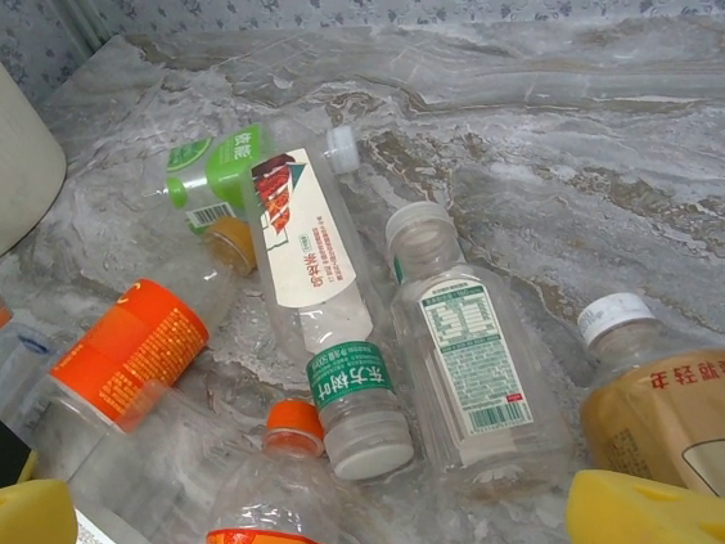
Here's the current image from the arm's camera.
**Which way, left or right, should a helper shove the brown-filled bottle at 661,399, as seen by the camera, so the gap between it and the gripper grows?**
right

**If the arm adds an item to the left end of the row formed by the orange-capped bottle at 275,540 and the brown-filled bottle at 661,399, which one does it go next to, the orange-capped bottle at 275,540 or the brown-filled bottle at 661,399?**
the orange-capped bottle

